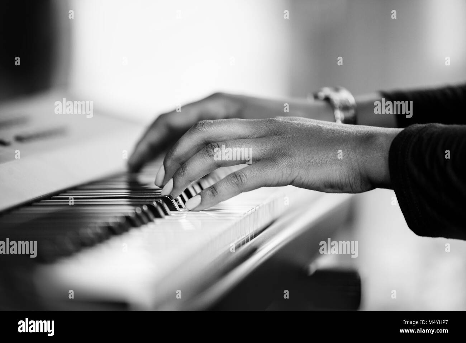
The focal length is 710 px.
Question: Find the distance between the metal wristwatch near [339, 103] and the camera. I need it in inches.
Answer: approximately 23.1 inches

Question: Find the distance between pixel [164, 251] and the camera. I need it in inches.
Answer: approximately 13.7 inches

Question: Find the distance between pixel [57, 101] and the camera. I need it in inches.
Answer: approximately 21.2 inches

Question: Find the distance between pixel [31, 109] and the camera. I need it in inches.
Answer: approximately 20.0 inches

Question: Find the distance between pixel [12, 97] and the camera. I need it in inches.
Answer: approximately 19.6 inches

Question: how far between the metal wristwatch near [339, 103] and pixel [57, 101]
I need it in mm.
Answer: approximately 227 millimetres

